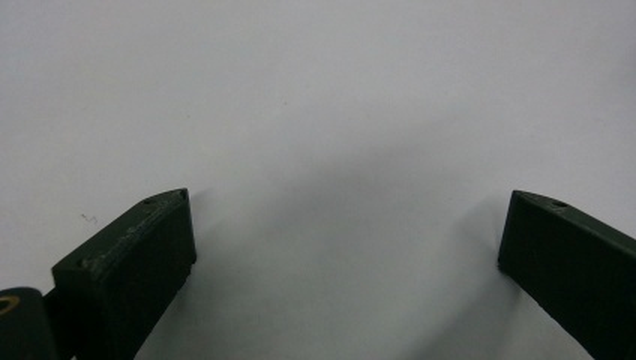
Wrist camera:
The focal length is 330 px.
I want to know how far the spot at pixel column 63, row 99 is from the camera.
about 12.8 cm
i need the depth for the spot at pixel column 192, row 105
about 12.6 cm
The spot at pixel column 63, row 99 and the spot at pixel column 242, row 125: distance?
about 7.4 cm
